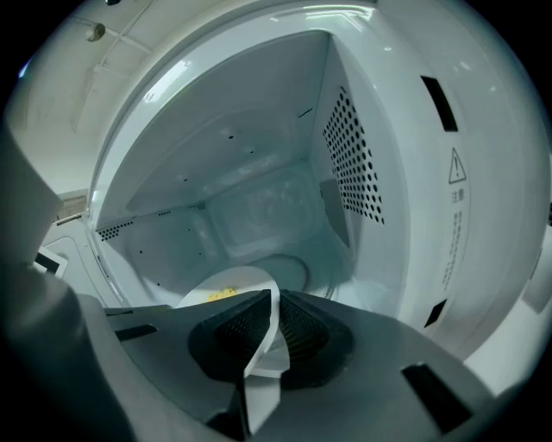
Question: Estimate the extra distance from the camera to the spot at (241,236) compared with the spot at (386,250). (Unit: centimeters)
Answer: 29.4 cm

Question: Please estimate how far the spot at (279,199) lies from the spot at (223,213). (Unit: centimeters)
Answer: 15.2 cm

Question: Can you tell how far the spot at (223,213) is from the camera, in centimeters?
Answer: 33.2 cm

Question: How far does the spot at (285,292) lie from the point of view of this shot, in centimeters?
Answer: 10.2 cm

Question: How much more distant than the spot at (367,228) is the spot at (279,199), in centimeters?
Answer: 23.2 cm

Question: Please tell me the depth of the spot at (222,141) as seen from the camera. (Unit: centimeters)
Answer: 12.1 cm

